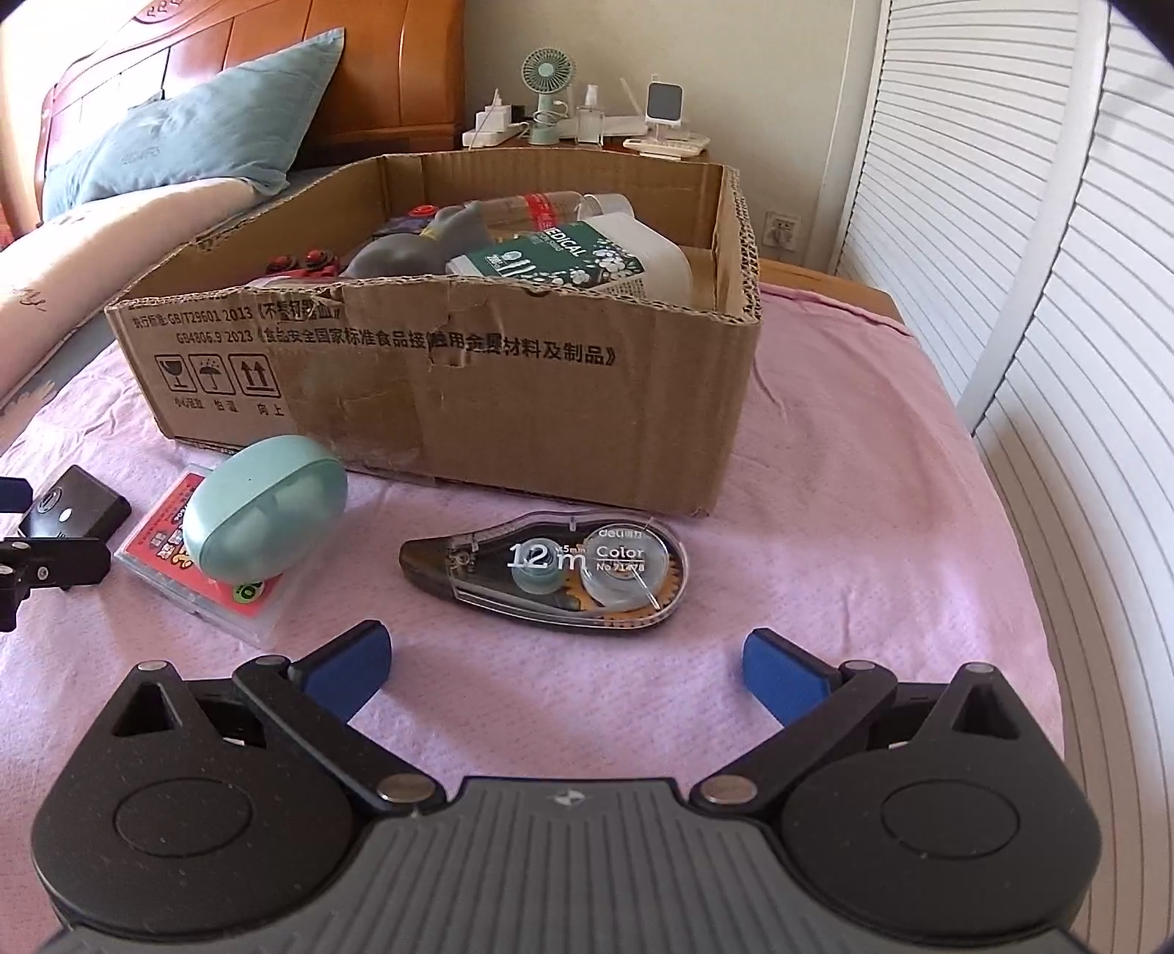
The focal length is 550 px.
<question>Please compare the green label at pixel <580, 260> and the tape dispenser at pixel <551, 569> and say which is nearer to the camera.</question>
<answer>the tape dispenser</answer>
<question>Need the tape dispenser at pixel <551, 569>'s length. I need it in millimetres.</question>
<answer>85 millimetres</answer>
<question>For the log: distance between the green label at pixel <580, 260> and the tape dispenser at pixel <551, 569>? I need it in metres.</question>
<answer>0.116 metres</answer>
